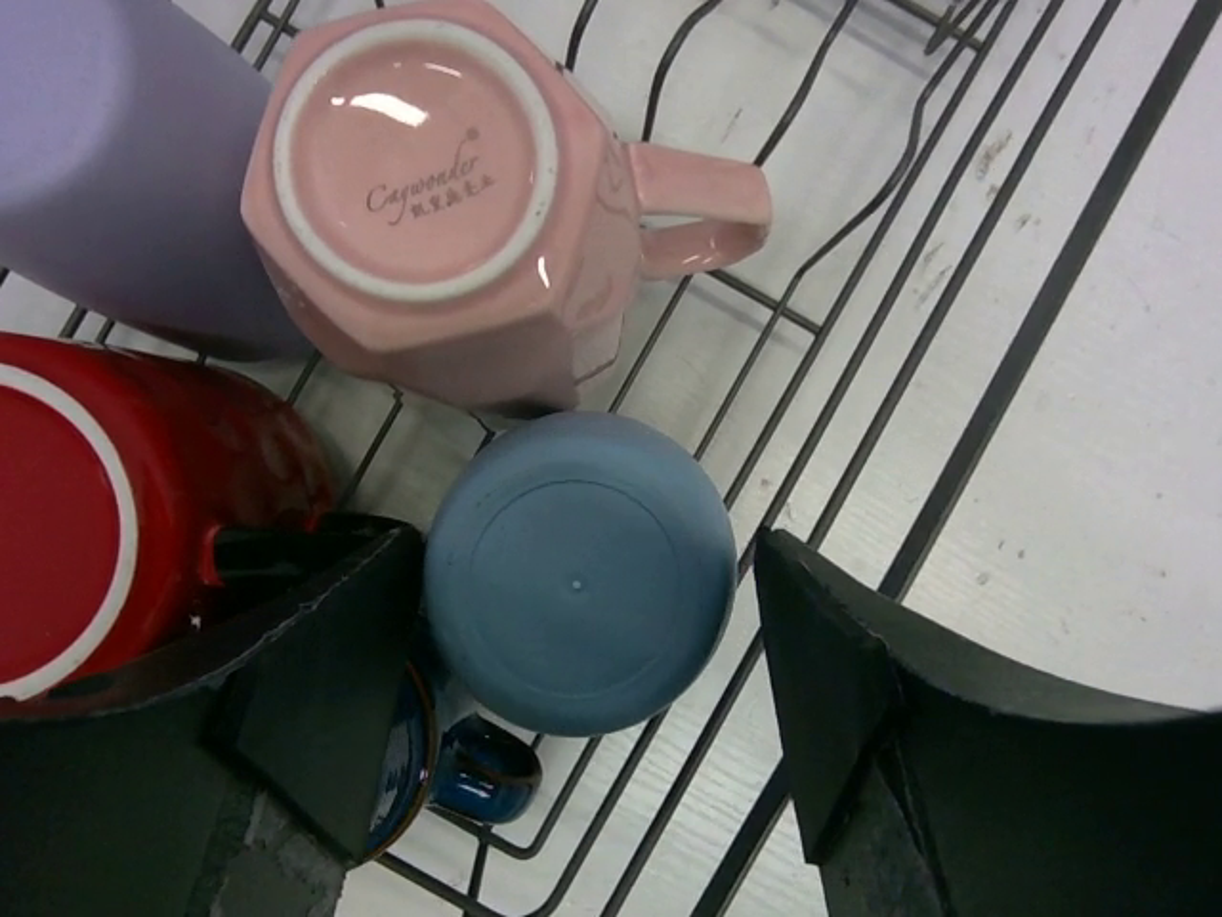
Operator: Find the light blue cup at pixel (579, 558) in the camera frame (x right, y down, z forward) and report its coordinates in inches.
Robot: (-0.3, 0.6, 5.1)
Operator: pos of the lavender tumbler relative to cam, x right, y down, z forward, in inches
Robot: (-3.4, -2.5, 5.1)
